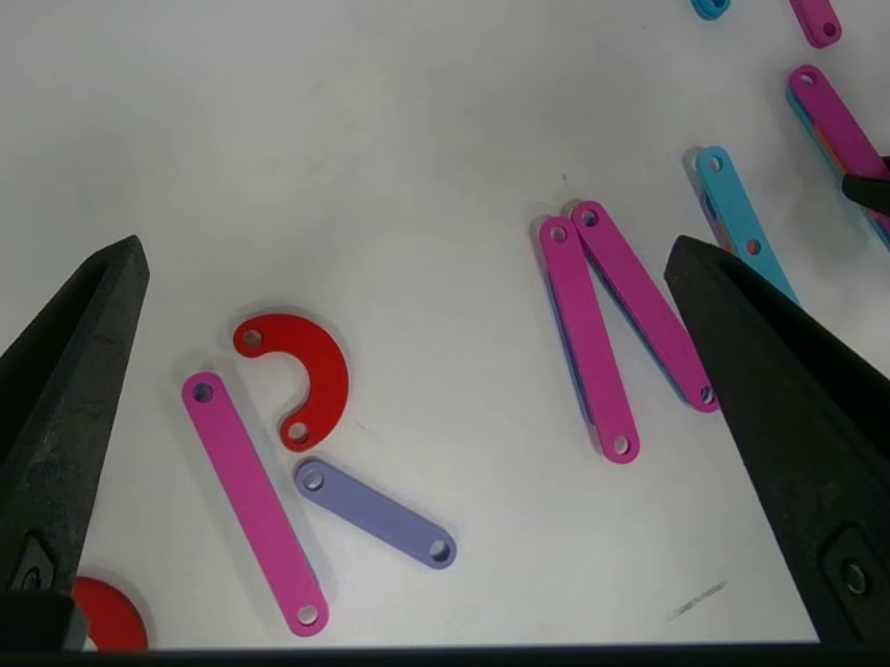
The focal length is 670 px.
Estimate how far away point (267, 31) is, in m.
0.349
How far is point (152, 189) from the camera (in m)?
0.331
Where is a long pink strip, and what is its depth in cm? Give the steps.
Position in the image: (618, 264)
Edges: (579, 204), (715, 410)
Apparent span = √((715 − 579)² + (410 − 204)²) = 247 px
Actual span ≈ 13.0 cm
Distance from the camera = focal length × actual span ÷ apparent span = 670 × 13.0 ÷ 247 = 35.3 cm
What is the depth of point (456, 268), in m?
0.348
